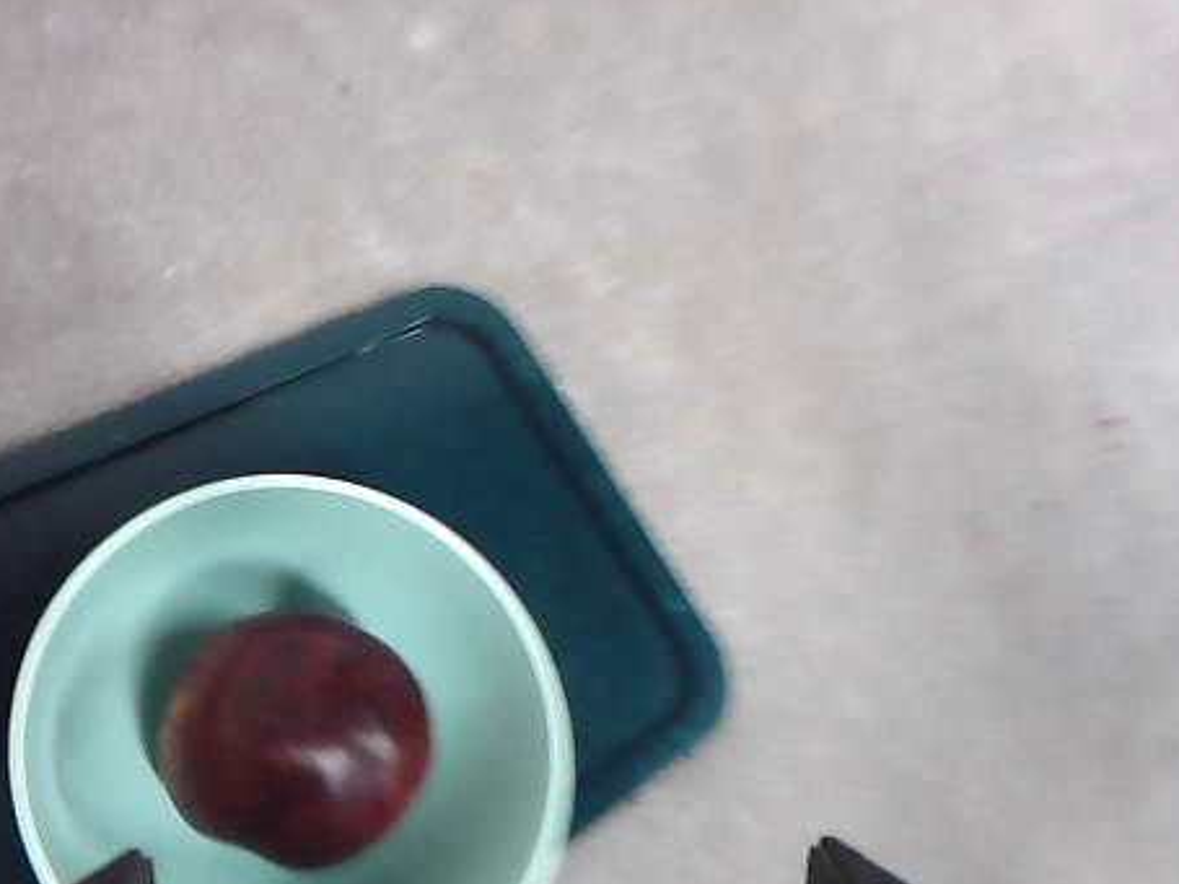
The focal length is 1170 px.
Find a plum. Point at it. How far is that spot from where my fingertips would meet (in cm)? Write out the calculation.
Where the fingertips would meet: pixel (495, 877), depth ≈ 12.3 cm
Plum: pixel (299, 740), depth ≈ 25.9 cm
Forward = object depth − fingertip depth = 25.9 − 12.3 = 13.6 cm
Right of the fingertips ≈ -4.2 cm
Down from the fingertips ≈ 0.2 cm
Distance = √(forward² + right² + down²) = √(13.6² + (-4.2)² + 0.2²) = 14.2 cm
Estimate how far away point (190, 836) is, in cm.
29.2
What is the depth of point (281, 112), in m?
0.375
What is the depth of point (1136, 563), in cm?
46.2
